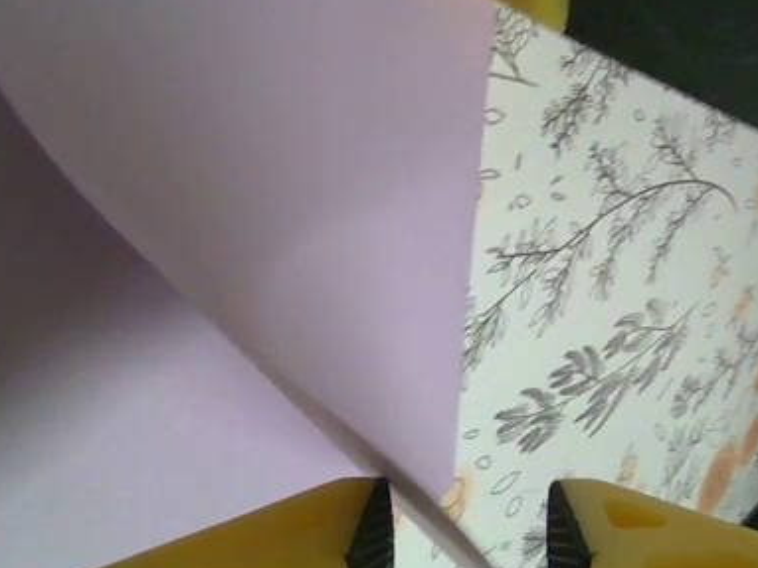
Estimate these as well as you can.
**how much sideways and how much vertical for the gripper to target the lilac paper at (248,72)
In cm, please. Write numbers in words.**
Left three centimetres, up four centimetres

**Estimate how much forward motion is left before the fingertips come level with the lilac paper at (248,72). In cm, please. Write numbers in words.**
Four centimetres

